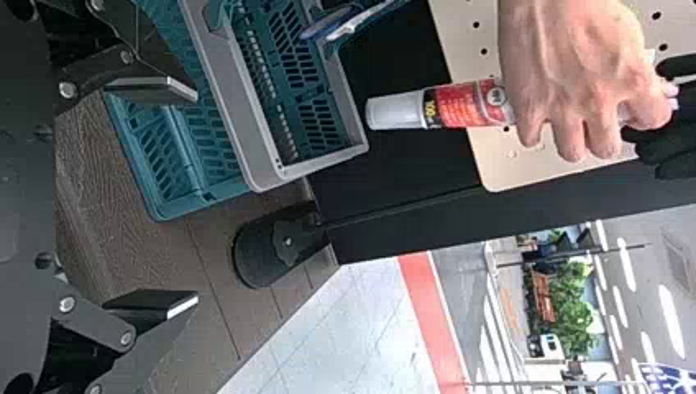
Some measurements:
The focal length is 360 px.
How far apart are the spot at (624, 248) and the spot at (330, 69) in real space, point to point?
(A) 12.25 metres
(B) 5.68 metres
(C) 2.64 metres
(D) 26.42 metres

B

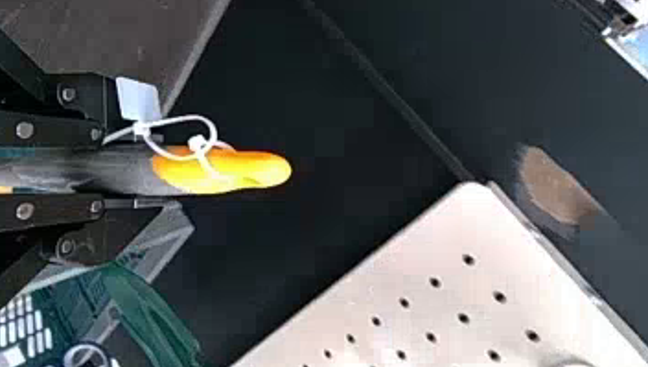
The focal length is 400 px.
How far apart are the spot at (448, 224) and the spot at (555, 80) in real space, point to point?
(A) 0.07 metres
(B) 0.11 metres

B

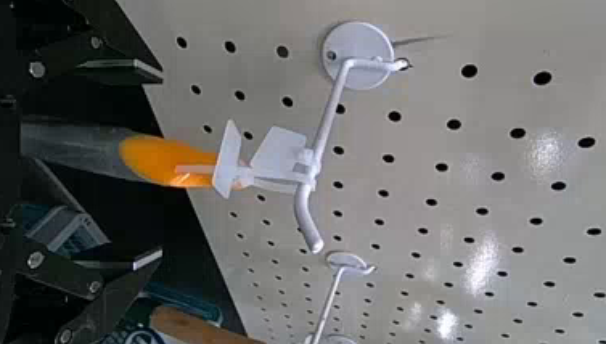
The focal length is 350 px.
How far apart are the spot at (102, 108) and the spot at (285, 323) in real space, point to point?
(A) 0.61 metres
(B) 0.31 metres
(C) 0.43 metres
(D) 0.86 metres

B

